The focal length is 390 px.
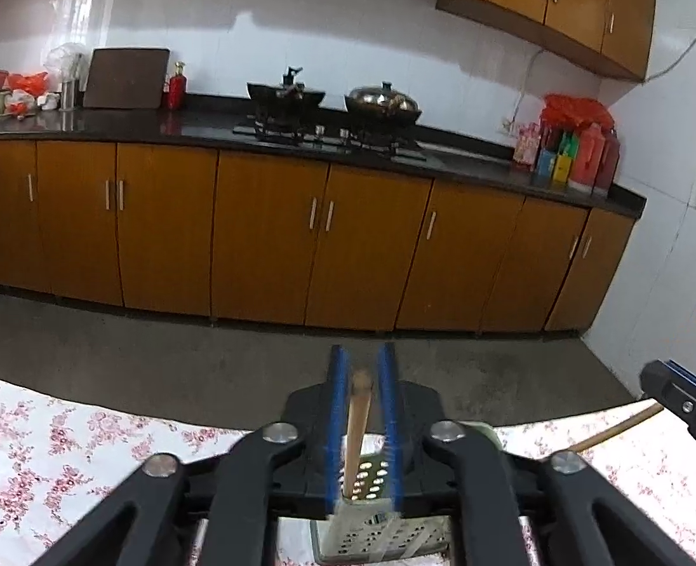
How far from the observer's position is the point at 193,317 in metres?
1.556

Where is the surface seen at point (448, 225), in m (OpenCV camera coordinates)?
(0.379, -0.216, 1.434)

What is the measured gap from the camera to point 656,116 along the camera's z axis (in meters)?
1.371

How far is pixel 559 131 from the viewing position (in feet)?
5.665

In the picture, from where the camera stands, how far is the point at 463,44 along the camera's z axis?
1.587 m

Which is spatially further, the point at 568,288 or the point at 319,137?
the point at 568,288

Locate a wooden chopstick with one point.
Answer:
[355, 436]

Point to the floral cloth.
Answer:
[16, 468]

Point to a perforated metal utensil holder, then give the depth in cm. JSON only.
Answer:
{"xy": [378, 528], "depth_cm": 24.9}

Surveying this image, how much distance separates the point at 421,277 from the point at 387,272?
0.481 ft

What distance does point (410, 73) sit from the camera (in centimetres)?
163.5

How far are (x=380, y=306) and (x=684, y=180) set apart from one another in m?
1.547

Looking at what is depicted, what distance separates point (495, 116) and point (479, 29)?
18.33 inches

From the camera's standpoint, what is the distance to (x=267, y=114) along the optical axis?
4.500ft

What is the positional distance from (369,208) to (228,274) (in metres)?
0.568

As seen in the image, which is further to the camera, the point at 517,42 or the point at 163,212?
the point at 517,42

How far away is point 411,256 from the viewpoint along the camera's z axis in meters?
1.480

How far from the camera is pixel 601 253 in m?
1.615

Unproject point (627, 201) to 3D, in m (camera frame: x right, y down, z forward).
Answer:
(1.430, -0.398, 1.602)
